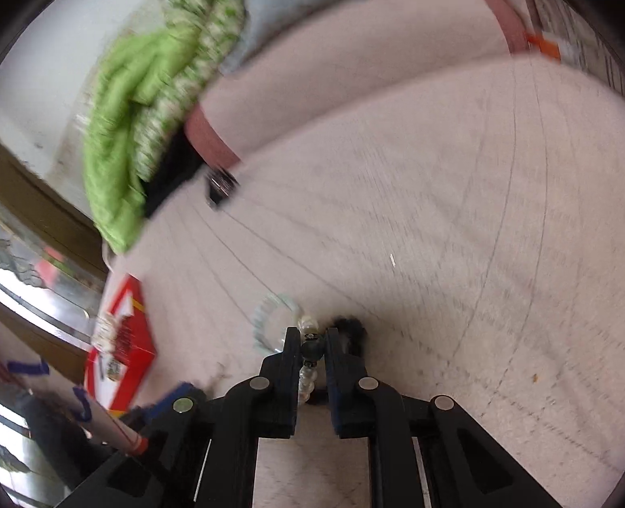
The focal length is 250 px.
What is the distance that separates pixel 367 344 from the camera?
0.498ft

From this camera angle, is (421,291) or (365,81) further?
(365,81)

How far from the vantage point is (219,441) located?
48mm

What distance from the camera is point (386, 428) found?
0.054m

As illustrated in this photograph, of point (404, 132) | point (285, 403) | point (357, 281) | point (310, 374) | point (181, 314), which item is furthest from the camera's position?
point (181, 314)

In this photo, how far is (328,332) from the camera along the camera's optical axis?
0.374ft

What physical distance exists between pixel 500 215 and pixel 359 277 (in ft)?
0.397

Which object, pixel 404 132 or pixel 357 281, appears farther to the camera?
pixel 404 132

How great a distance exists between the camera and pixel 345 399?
7.0 centimetres

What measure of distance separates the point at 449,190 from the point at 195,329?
291 mm

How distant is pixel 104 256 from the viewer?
0.688m

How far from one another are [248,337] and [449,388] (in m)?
0.166

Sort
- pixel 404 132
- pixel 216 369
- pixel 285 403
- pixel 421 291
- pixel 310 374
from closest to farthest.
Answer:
1. pixel 285 403
2. pixel 310 374
3. pixel 421 291
4. pixel 216 369
5. pixel 404 132

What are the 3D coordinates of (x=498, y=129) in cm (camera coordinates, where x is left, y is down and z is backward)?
(-19.1, -13.2, -17.8)

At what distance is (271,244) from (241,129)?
31.2cm

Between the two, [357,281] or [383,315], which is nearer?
[383,315]

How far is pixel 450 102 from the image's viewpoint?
0.241 meters

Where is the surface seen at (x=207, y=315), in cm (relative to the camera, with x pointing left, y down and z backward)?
(11.6, 6.7, -25.1)

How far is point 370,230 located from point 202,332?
201 mm

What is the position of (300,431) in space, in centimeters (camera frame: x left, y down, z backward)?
(0.8, 12.0, -13.6)

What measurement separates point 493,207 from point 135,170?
762 mm

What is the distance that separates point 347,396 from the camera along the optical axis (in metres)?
0.072

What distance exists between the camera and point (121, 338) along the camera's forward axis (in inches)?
10.66
